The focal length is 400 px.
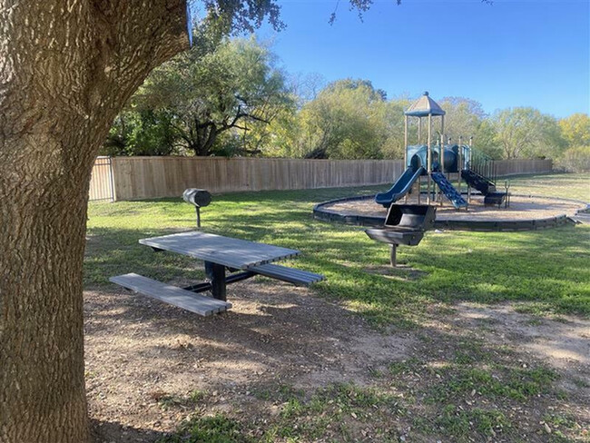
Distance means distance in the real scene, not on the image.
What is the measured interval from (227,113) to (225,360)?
15.3 metres

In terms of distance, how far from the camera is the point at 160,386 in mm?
2527

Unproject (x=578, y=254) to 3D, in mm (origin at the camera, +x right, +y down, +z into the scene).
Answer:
(4324, 505, 6051)

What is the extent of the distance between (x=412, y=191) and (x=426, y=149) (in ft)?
6.83

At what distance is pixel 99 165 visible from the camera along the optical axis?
14.7 metres

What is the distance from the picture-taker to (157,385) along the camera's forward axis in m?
2.54

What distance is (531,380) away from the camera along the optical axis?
2.64m

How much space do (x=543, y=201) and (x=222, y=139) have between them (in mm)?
14003

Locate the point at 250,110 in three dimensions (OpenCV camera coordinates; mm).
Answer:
(-2048, -5068, 18094)

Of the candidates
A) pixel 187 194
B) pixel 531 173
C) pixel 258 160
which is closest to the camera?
pixel 187 194

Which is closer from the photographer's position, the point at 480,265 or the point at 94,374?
the point at 94,374

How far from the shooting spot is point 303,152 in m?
25.4

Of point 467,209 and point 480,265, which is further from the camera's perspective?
point 467,209

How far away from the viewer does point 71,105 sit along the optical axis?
154 centimetres

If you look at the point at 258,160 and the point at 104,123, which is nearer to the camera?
the point at 104,123

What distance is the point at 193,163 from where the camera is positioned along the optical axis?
16531 millimetres

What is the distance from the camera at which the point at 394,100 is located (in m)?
33.7

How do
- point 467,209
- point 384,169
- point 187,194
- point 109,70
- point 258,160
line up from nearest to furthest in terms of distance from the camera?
point 109,70 → point 187,194 → point 467,209 → point 258,160 → point 384,169

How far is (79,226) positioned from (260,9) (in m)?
5.76

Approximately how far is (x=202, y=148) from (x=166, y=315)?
15113 mm

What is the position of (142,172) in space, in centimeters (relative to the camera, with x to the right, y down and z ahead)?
(-576, -183, 1494)

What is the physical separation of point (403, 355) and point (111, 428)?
2010 millimetres

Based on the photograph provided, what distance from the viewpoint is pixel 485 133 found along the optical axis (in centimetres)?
3738
